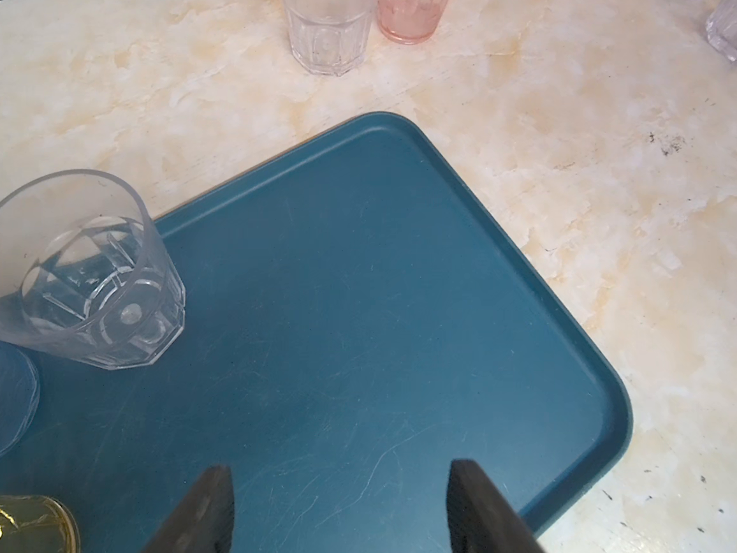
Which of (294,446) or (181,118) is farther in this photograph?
(181,118)

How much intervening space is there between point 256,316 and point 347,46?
0.696ft

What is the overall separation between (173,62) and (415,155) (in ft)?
0.732

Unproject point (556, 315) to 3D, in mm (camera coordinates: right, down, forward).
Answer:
(122, 23, 292)

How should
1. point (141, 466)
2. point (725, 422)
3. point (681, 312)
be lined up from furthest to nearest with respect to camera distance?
point (681, 312), point (725, 422), point (141, 466)

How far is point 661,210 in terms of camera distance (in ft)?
1.109

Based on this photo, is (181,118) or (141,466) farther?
(181,118)

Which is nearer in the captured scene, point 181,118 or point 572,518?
point 572,518

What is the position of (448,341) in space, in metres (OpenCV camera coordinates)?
(0.050, 0.038, 0.283)

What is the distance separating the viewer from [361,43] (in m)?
0.340

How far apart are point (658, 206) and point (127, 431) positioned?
39.4 centimetres

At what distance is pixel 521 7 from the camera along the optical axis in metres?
0.405

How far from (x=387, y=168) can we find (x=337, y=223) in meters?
0.059

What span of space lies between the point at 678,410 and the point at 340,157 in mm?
271

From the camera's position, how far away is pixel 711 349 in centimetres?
30.3

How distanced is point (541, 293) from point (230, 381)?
208 mm

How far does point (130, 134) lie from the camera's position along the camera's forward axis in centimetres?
32.0

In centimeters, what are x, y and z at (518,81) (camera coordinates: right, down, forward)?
(12.9, -15.9, 37.2)

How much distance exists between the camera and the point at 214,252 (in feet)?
0.944

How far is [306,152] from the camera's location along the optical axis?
0.319 meters

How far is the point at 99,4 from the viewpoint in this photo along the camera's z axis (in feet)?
1.196

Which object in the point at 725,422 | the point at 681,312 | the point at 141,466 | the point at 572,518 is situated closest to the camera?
the point at 141,466

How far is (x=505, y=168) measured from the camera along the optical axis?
339mm
